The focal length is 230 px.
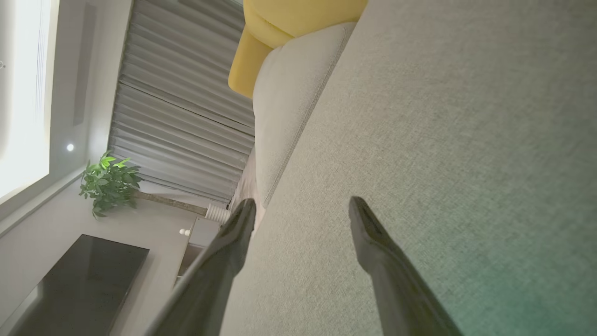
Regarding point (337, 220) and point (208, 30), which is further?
point (208, 30)

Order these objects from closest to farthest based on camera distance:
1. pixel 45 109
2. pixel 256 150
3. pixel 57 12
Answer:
pixel 256 150 → pixel 57 12 → pixel 45 109

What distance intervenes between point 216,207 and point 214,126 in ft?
4.166

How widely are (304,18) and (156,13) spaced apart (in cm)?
316.4

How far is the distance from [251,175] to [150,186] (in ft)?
6.471

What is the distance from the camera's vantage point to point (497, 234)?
102 mm

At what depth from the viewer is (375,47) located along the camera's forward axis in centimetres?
25.1

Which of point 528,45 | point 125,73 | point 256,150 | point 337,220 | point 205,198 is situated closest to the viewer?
point 528,45

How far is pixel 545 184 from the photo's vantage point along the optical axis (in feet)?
0.302

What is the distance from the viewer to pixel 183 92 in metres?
3.323

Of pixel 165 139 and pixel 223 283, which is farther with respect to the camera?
pixel 165 139

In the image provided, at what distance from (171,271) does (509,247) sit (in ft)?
10.454

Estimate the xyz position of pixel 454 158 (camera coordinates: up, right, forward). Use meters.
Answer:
(0.016, 0.089, 0.130)

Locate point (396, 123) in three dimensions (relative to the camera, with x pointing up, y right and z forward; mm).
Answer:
(49, 76, 177)

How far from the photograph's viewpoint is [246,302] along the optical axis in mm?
356

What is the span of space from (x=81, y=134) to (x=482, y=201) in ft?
14.891

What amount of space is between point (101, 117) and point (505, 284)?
4445mm

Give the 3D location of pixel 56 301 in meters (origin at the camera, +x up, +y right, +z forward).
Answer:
(-0.981, -2.075, 1.847)

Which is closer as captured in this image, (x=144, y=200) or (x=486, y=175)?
(x=486, y=175)

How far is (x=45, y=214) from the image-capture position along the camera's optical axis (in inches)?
99.24

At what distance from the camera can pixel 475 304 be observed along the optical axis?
103 mm

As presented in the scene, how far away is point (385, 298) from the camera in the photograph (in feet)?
0.217

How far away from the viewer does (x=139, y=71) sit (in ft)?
10.238
